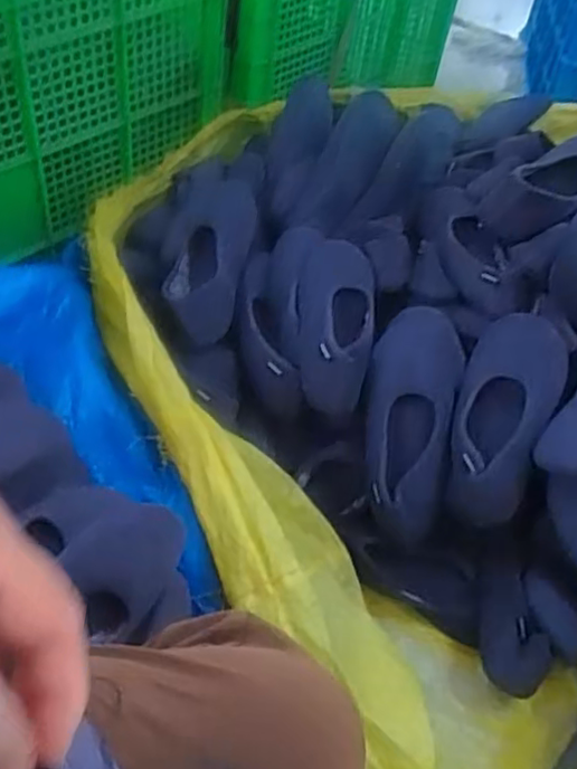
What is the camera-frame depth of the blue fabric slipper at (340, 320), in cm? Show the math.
Opposite edges: (338, 239), (332, 421)
True size across the view ≈ 22.8 cm
Apparent size = √((338 - 332)² + (421 - 239)²) = 182 px
Focal length ≈ 720 px
Depth = focal length × true size / apparent size = 720 × 22.8 / 182 = 90.2 cm
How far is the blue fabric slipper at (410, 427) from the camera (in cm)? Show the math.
Opposite edges: (428, 306), (387, 535)
True size across the view ≈ 27.4 cm
Apparent size = √((428 - 387)² + (535 - 306)²) = 233 px
Depth = focal length × true size / apparent size = 720 × 27.4 / 233 = 84.7 cm
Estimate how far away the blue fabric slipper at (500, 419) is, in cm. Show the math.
Opposite edges: (539, 315), (461, 520)
True size across the view ≈ 25.2 cm
Apparent size = √((539 - 461)² + (520 - 315)²) = 219 px
Depth = focal length × true size / apparent size = 720 × 25.2 / 219 = 82.8 cm
